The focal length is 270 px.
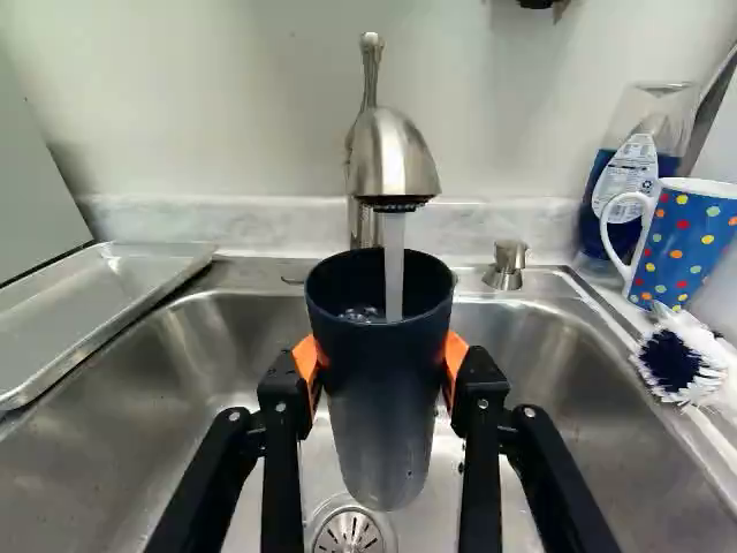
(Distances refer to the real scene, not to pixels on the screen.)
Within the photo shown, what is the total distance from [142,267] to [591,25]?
29.13 inches

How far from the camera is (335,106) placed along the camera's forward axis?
0.394 meters

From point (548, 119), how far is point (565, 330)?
0.957ft

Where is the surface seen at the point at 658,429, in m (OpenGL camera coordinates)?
(0.225, -0.115, -0.215)

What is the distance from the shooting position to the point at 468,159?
41.6 cm

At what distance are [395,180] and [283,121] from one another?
0.362 meters

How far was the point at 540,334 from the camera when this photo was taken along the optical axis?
0.347m

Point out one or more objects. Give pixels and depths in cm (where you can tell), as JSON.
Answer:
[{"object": "round drain", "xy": [349, 532], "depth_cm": 33.1}, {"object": "dark blue cup", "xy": [382, 403]}, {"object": "sink", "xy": [184, 375], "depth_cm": 37.8}, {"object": "shiny faucet", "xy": [392, 158], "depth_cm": 14.4}]

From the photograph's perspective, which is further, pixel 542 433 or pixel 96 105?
pixel 96 105

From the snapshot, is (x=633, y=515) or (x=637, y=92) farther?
(x=637, y=92)

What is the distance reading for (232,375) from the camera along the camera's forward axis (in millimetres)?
435

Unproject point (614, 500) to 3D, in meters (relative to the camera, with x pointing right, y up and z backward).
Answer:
(0.207, -0.188, -0.233)

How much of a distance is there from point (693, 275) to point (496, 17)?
37.7cm

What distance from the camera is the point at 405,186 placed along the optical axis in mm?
139

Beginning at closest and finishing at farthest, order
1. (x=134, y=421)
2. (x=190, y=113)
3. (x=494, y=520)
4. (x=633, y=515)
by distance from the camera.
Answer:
(x=494, y=520) < (x=633, y=515) < (x=134, y=421) < (x=190, y=113)

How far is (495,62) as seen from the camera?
354 millimetres

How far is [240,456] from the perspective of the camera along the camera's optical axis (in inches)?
4.40

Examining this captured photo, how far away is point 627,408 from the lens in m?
0.248
